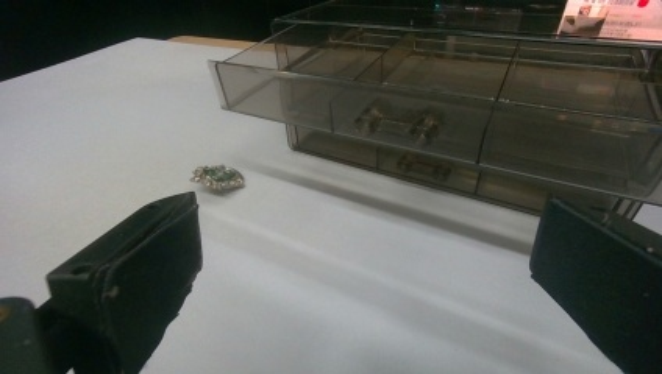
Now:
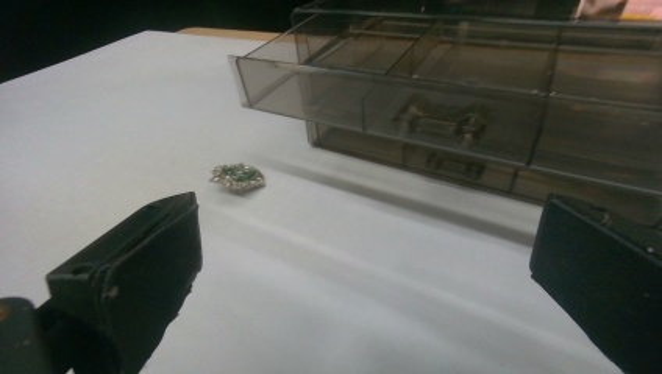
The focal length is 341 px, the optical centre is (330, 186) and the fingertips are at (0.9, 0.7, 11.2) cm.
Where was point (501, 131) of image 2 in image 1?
[454, 132]
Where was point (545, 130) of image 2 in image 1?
[496, 132]
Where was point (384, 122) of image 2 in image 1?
[350, 123]
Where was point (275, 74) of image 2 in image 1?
[255, 78]
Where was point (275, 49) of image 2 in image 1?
[255, 55]
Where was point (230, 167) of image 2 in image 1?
[211, 168]
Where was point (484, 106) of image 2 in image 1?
[439, 109]
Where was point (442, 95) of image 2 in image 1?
[401, 99]
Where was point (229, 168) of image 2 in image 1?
[210, 169]
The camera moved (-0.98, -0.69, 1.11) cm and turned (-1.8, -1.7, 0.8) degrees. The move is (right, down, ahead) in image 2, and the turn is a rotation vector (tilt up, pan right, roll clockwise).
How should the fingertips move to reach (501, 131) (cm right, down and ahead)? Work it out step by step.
In image 1: (454, 132)
Lens distortion: small
Corrected for the turn = (454, 132) rotated by (1.8, 1.7, -0.8) degrees = (465, 118)
Parallax in x = 465 − 501 = -36 px
Pixels from centre = 465 − 330 = 135 px
Depth = (focal length × move right − pixels from centre × move ahead) ÷ parallax = (341 × (-0.98) − 135 × 1.11) ÷ (-36) = (-334.18 − 149.85) ÷ (-36) = -484.03 ÷ (-36) = 13.4 cm
Right of the camera = (x − centre x) × depth ÷ focal length = (501 − 330) × 13.4 ÷ 341 = 6.7 cm
Down from the camera = (y − centre y) × depth ÷ focal length = (131 − 186) × 13.4 ÷ 341 = -2.2 cm
Offset = (right, down, depth) − fingertips = (6.7, -2.2, 13.4) − (0.9, 0.7, 11.2) = (5.8, -2.9, 2.2) cm
Between the fingers? no
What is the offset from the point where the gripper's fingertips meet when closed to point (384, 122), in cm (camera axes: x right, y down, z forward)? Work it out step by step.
In image 1: (350, 123)
Lens distortion: small
Corrected for the turn = (350, 123) rotated by (1.8, 1.7, -0.8) degrees = (359, 111)
Parallax in x = 359 − 384 = -25 px
Pixels from centre = 359 − 330 = 29 px
Depth = (focal length × move right − pixels from centre × move ahead) ÷ parallax = (341 × (-0.98) − 29 × 1.11) ÷ (-25) = (-334.18 − 32.19) ÷ (-25) = -366.37 ÷ (-25) = 14.7 cm
Right of the camera = (x − centre x) × depth ÷ focal length = (384 − 330) × 14.7 ÷ 341 = 2.3 cm
Down from the camera = (y − centre y) × depth ÷ focal length = (122 − 186) × 14.7 ÷ 341 = -2.8 cm
Offset = (right, down, depth) − fingertips = (2.3, -2.8, 14.7) − (0.9, 0.7, 11.2) = (1.4, -3.5, 3.5) cm
Between the fingers? no
